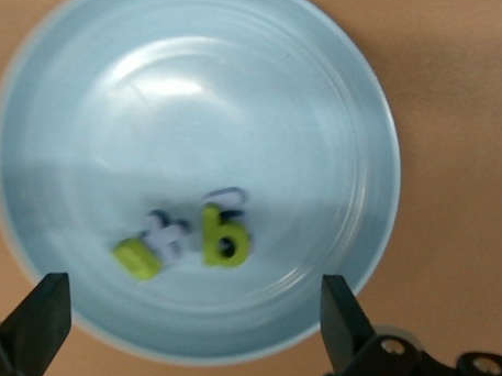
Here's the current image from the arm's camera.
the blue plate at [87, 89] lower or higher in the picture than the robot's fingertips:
higher
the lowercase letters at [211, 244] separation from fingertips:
5.3cm
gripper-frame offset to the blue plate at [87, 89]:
6.0cm left, 8.2cm up, 6.4cm forward
